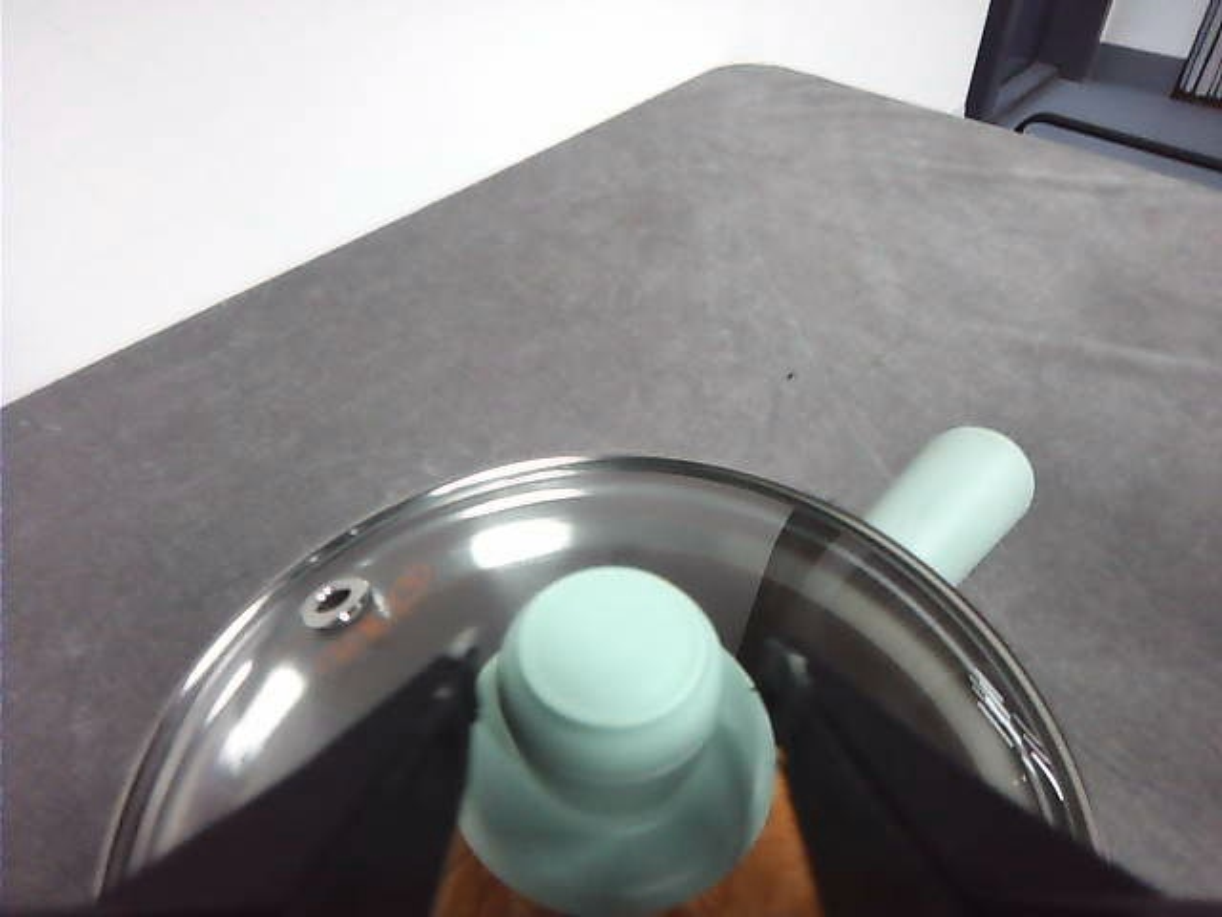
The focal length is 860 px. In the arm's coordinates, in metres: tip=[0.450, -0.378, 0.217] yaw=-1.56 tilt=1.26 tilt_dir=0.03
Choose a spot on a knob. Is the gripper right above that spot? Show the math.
Knob: at (615, 734)
Going straight down, the gripper lands at: (632, 667)
Error right in the picture ≈ -0.001 m
Error up in the picture ≈ -0.015 m
Picture right, in the arm's axes = (cos(yaw), sin(yaw)) = (cos(-1.56), sin(-1.56)) = (0.011, -1.000)
Picture up, in the arm's axes = (-sin(yaw), cos(yaw)) = (1.000, 0.011)
Move = error right × picture right + error up × picture up = -0.001 × (0.011, -1.000) + (-0.015) × (1.000, 0.011) = (-0.015, 0.001) m
New position = tip + move = (0.450, -0.378) + (-0.015, 0.001) = (0.435, -0.377) m
Distance to move = √((-0.015)² + 0.001²) = 0.015 m
Lined up (within 0.02 m)? 0.015 < 0.02, so yes
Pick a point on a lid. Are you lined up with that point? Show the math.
Lid: at (382, 631)
Going straight down, the gripper lands at: (632, 667)
Error right in the picture ≈ -0.052 m
Error up in the picture ≈ 0.038 m
Picture right, in the arm's axes = (cos(yaw), sin(yaw)) = (cos(-1.56), sin(-1.56)) = (0.011, -1.000)
Picture up, in the arm's axes = (-sin(yaw), cos(yaw)) = (1.000, 0.011)
Move = error right × picture right + error up × picture up = -0.052 × (0.011, -1.000) + 0.038 × (1.000, 0.011) = (0.037, 0.052) m
New position = tip + move = (0.450, -0.378) + (0.037, 0.052) = (0.487, -0.326) m
Distance to move = √(0.037² + 0.052²) = 0.064 m
Lined up (within 0.02 m)? 0.064 ≥ 0.02, so no
